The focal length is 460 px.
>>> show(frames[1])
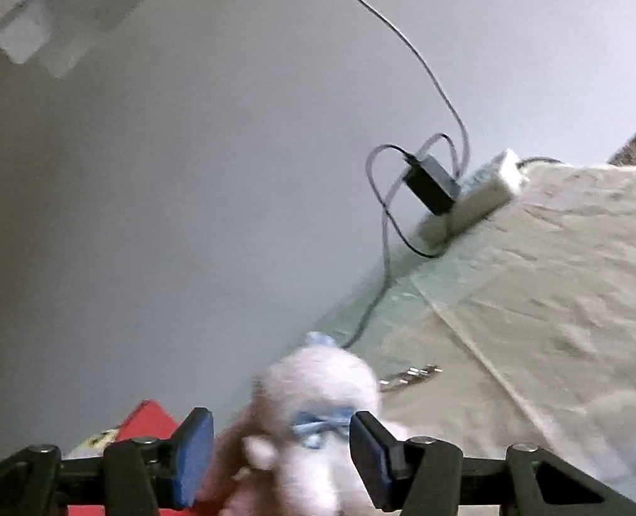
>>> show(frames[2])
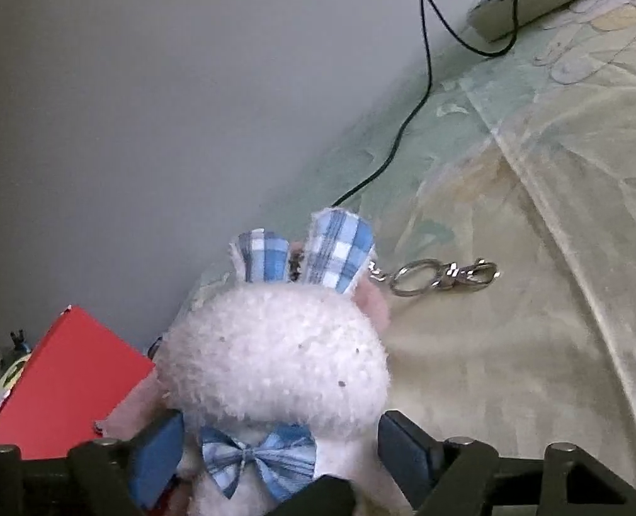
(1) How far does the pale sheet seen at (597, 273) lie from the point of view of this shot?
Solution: It's roughly 142 mm from the lens.
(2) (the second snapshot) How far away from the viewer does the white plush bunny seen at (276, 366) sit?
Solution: 120 mm, roughly.
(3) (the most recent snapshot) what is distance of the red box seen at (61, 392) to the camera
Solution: Its depth is about 215 mm.
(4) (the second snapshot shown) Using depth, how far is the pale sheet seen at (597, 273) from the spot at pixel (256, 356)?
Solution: 117 mm
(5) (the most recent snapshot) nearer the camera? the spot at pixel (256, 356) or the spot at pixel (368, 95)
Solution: Going with the spot at pixel (256, 356).
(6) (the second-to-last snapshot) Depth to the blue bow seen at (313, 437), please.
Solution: The depth is 251 mm.
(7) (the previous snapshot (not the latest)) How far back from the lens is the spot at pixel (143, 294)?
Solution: Somewhere near 794 mm.
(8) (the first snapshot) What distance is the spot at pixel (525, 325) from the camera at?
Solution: Roughly 288 mm from the viewpoint.
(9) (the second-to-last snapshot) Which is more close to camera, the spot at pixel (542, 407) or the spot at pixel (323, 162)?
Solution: Pretty sure it's the spot at pixel (542, 407).
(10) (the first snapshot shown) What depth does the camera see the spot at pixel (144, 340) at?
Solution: I'd say 811 mm.
